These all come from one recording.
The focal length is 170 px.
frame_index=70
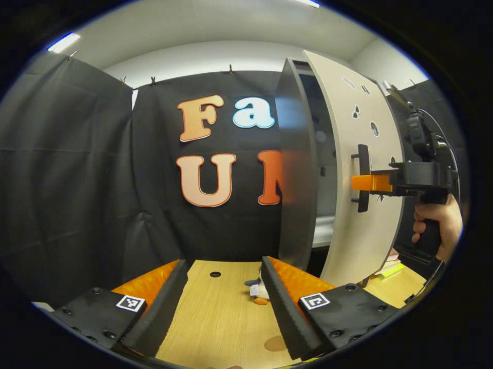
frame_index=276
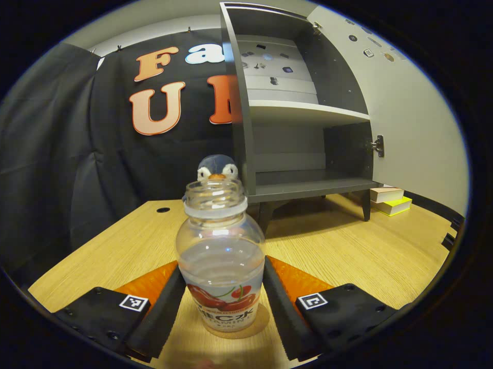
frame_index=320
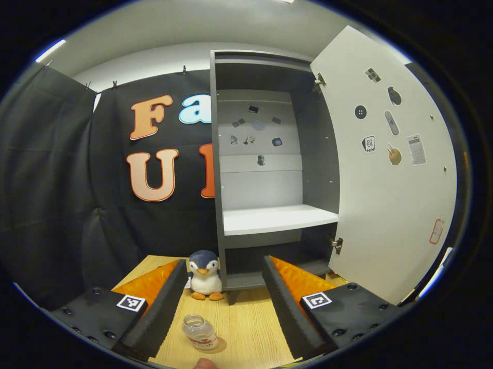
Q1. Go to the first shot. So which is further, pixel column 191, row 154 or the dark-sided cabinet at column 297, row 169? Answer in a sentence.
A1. Pixel column 191, row 154 sits farther back.

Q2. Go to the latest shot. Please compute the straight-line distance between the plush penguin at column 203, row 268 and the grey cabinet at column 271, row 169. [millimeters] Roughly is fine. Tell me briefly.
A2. Roughly 512 millimetres in a straight line.

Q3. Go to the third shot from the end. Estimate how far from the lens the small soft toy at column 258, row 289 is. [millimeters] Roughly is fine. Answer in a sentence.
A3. I'd say 508 millimetres.

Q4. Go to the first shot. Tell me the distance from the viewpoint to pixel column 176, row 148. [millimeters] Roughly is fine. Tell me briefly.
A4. Around 886 millimetres.

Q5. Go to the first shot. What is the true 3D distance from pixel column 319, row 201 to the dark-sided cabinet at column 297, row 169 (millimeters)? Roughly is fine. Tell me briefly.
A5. Roughly 284 millimetres.

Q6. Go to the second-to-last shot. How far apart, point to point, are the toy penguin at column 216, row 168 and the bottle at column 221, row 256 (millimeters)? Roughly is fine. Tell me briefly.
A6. Estimated: 304 millimetres.

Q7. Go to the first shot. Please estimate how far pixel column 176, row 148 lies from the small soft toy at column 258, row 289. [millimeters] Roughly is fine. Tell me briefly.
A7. Somewhere around 920 millimetres.

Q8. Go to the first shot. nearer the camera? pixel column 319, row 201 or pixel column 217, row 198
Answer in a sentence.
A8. The closer one is pixel column 319, row 201.

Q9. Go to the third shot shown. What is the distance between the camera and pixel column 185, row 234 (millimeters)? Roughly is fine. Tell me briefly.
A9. About 843 millimetres from the camera.

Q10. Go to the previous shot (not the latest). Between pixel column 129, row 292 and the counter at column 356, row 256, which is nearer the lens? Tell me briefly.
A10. Pixel column 129, row 292.

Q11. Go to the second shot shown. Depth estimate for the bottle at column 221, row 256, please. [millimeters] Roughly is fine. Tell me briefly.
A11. Roughly 99 millimetres.

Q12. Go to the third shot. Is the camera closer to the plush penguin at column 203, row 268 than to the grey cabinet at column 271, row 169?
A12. Yep

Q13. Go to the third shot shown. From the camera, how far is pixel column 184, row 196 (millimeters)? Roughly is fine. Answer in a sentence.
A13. The depth is 833 millimetres.

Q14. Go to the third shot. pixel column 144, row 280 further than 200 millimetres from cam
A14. Nope

